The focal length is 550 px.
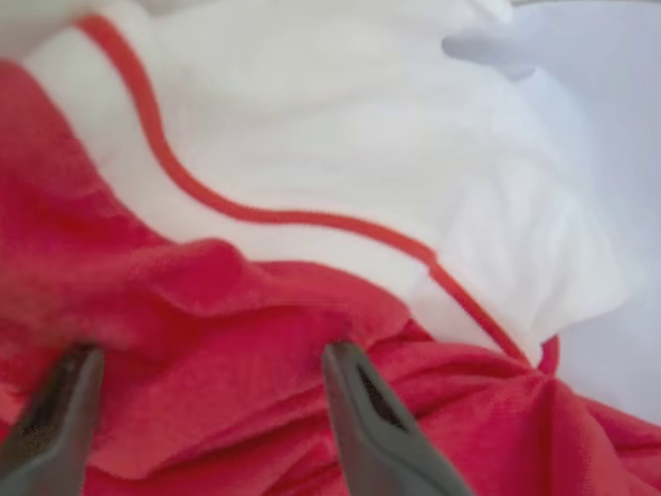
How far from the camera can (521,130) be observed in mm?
153

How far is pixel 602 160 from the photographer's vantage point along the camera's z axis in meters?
0.17

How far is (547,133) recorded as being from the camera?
16.0cm

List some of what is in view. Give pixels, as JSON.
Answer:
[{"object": "clothing", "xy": [201, 427]}]

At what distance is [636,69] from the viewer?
0.16 meters

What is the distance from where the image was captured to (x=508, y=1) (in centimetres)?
15.9

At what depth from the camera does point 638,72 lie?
0.520 feet

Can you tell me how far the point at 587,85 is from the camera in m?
0.16

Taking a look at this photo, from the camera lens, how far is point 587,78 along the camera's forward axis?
0.532 ft
